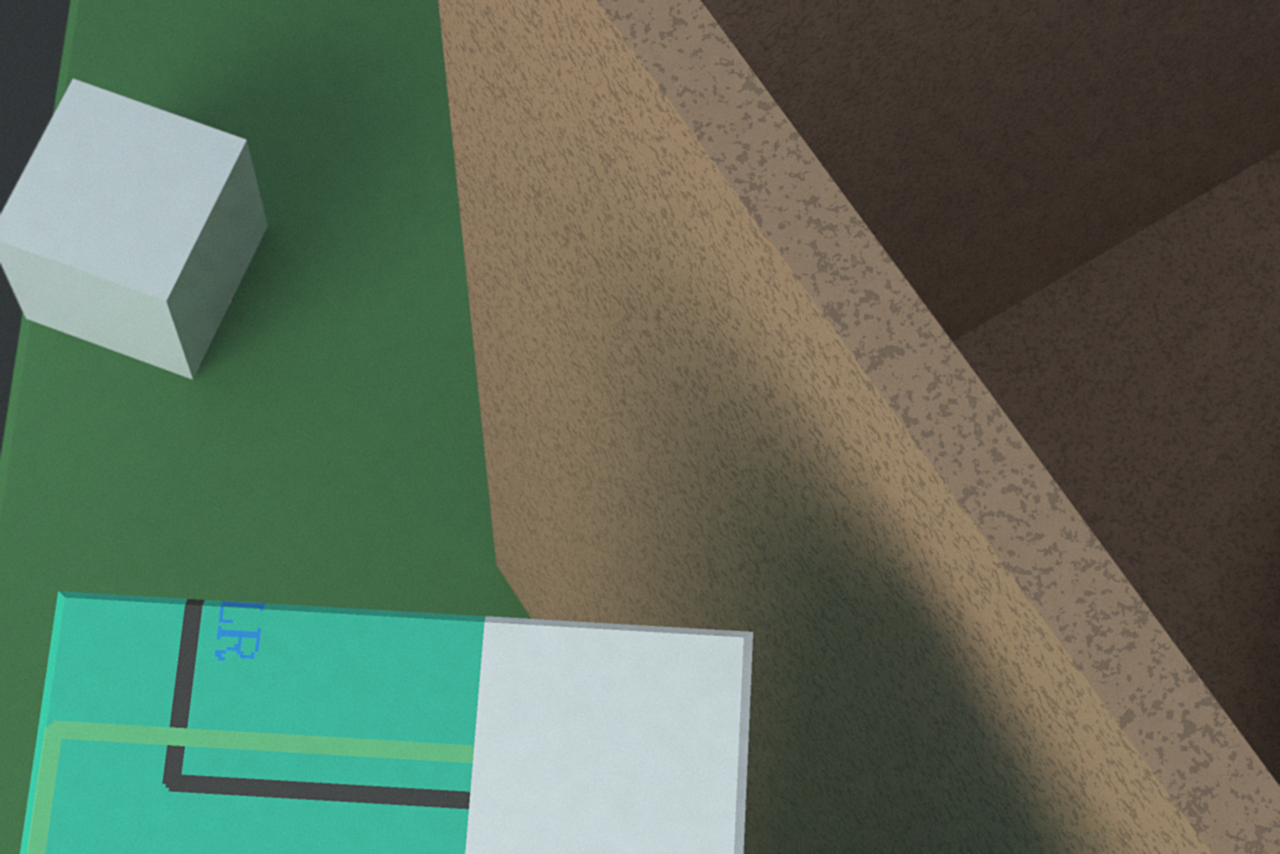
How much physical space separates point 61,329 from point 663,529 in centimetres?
17.6

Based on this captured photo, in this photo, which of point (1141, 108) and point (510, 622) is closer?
point (510, 622)

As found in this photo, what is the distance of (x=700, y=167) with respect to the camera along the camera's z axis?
0.781ft

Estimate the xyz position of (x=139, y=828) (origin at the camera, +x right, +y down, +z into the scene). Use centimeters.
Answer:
(-4.0, 3.2, 22.4)

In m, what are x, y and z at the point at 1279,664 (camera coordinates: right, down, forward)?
(0.103, 0.038, 0.445)

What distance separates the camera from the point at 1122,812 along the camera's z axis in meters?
0.226

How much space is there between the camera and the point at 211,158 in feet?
1.464

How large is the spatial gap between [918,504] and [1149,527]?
0.230 metres

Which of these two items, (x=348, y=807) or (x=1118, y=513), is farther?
(x=1118, y=513)

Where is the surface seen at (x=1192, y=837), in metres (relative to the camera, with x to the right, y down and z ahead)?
(0.043, 0.032, 0.214)

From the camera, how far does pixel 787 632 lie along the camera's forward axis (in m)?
0.297

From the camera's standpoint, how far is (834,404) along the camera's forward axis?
239 millimetres

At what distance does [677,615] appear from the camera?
344 millimetres

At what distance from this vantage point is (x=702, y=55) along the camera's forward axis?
0.780ft

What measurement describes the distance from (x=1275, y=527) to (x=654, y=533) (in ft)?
0.525

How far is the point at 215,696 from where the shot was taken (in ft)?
0.748

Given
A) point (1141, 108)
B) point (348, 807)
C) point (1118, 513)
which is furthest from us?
point (1118, 513)

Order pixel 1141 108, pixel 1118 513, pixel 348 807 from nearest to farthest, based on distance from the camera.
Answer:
pixel 348 807
pixel 1141 108
pixel 1118 513

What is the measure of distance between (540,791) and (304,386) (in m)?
0.247

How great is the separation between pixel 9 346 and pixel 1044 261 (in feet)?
3.379

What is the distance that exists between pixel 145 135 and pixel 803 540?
209 mm

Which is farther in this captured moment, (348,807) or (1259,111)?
(1259,111)

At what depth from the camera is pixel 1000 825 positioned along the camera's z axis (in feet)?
0.857
